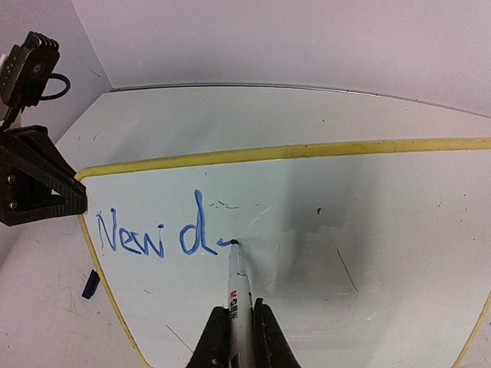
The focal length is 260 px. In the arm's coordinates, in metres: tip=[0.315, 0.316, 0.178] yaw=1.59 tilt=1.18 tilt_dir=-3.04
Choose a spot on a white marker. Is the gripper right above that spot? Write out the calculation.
White marker: at (238, 287)
Going straight down, the gripper lands at: (276, 353)
Gap right in the picture ~ -0.003 m
Gap up in the picture ~ 0.014 m
Picture right, in the arm's axes = (cos(yaw), sin(yaw)) = (cos(1.59), sin(1.59)) = (-0.019, 1.000)
Picture up, in the arm's axes = (-sin(yaw), cos(yaw)) = (-1.000, -0.019)
Move = gap right * picture right + gap up * picture up = -0.003 * (-0.019, 1.000) + 0.014 * (-1.000, -0.019) = (-0.014, -0.003) m
New position = tip + move = (0.315, 0.316) + (-0.014, -0.003) = (0.301, 0.313) m
Length of the move = sqrt((-0.014)**2 + (-0.003)**2) = 0.014 m
Lined up (within 0.02 m)? 0.014 < 0.02, so yes
